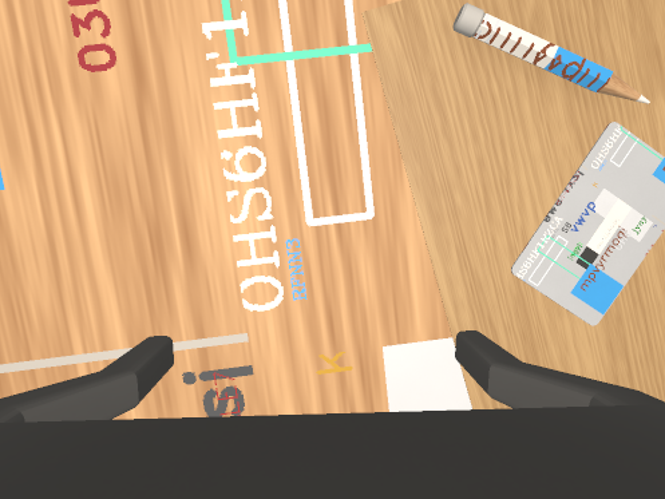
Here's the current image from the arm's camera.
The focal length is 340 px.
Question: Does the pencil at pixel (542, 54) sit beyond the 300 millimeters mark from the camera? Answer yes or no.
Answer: No.

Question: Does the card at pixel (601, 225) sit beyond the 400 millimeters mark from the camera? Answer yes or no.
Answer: No.

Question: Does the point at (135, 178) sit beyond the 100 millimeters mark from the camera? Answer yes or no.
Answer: Yes.

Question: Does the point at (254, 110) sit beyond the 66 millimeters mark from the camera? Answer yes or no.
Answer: Yes.

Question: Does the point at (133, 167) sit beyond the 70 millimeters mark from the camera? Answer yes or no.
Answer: Yes.

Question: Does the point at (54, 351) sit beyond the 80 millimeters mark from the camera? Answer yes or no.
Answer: Yes.

